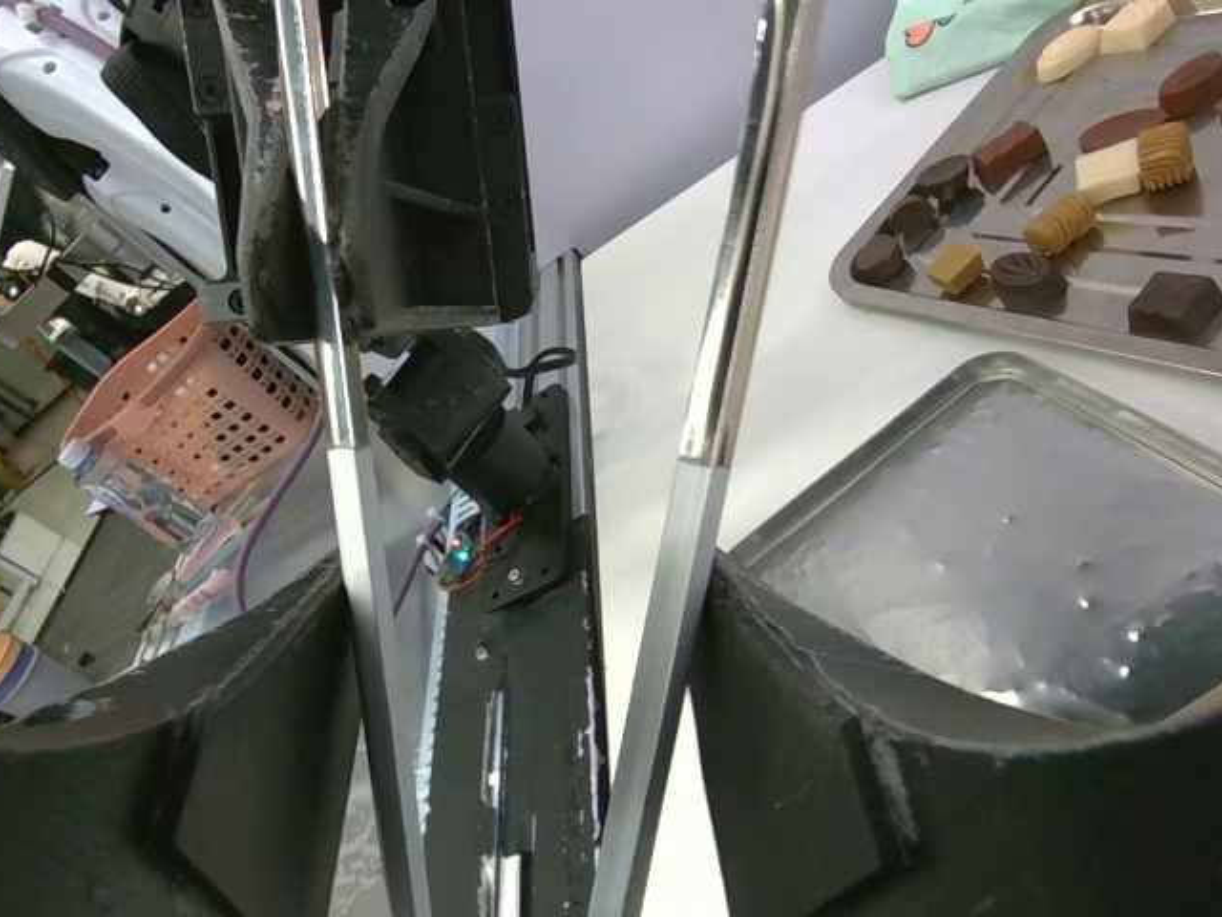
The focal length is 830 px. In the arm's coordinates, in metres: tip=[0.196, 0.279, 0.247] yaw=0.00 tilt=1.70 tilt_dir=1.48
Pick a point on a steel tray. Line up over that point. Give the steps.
Steel tray: at (1035, 545)
Going straight down, the gripper lands at: (525, 554)
Error right in the picture ≈ 0.085 m
Error up in the picture ≈ 0.130 m
Picture right, in the arm's axes = (cos(yaw), sin(yaw)) = (cos(0.00), sin(0.00)) = (1.000, 0.000)
Picture up, in the arm's axes = (-sin(yaw), cos(yaw)) = (0.000, 1.000)
Move = error right × picture right + error up × picture up = 0.085 × (1.000, 0.000) + 0.130 × (0.000, 1.000) = (0.085, 0.130) m
Goal = tip + move = (0.196, 0.279) + (0.085, 0.130) = (0.281, 0.409) m
Distance to move = √(0.085² + 0.130²) = 0.155 m
Already lined up (within 0.02 m)? 0.155 ≥ 0.02, so no
